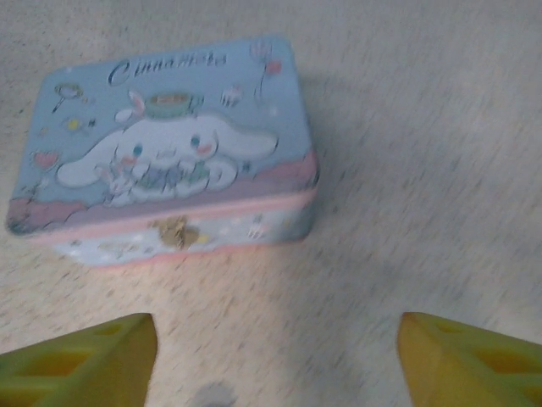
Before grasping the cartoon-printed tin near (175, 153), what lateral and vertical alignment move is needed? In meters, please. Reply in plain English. Move the gripper 0.058 m left and 0.016 m up.
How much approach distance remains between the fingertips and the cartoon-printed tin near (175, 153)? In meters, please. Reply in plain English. Close to 0.116 m.
